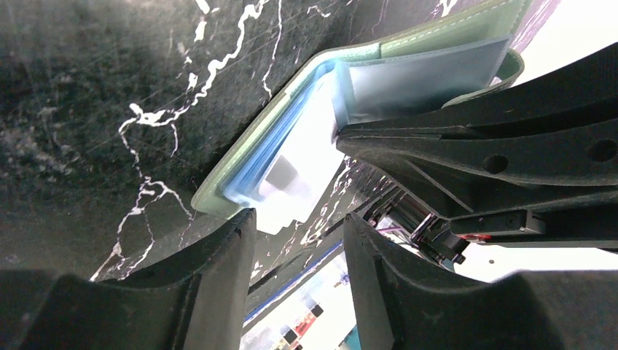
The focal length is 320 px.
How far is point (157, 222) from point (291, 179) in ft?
0.245

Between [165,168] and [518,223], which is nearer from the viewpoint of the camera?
[165,168]

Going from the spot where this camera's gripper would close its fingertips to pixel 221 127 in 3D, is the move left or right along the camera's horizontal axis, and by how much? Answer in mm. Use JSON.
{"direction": "left", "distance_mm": 27}

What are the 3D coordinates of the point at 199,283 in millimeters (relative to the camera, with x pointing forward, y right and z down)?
(70, -23, 23)

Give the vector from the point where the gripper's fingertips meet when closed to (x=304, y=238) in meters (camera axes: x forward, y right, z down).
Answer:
(0.154, 0.003, 0.040)

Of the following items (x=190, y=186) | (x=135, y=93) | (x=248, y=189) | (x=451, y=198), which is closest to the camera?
(x=135, y=93)

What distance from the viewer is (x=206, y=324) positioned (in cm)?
7.6

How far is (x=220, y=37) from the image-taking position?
8.8cm

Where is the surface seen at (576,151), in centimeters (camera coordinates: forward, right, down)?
(10.4, 9.2, -0.9)

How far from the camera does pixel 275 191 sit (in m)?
0.171

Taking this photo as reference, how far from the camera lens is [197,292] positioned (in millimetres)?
69

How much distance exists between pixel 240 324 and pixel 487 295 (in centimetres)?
9.8

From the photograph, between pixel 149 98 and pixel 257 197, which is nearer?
pixel 149 98

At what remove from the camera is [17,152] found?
0.228 ft

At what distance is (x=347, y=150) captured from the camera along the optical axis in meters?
0.176

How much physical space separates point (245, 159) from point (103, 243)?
0.060 m

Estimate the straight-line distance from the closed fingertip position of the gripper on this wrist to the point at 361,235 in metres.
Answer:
0.047

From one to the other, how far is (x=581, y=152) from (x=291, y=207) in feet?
0.472

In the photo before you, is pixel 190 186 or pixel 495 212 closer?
pixel 190 186

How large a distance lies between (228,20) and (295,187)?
0.113 metres

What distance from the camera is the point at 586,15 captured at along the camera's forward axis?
508 millimetres

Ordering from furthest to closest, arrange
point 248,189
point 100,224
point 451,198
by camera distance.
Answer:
point 451,198 > point 248,189 > point 100,224

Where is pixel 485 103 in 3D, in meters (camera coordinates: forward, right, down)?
(0.136, 0.079, -0.033)

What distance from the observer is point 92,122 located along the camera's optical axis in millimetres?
78

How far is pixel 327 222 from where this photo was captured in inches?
13.18

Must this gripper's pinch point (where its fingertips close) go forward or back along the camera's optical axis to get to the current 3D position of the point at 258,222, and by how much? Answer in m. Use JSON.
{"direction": "forward", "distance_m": 0.032}
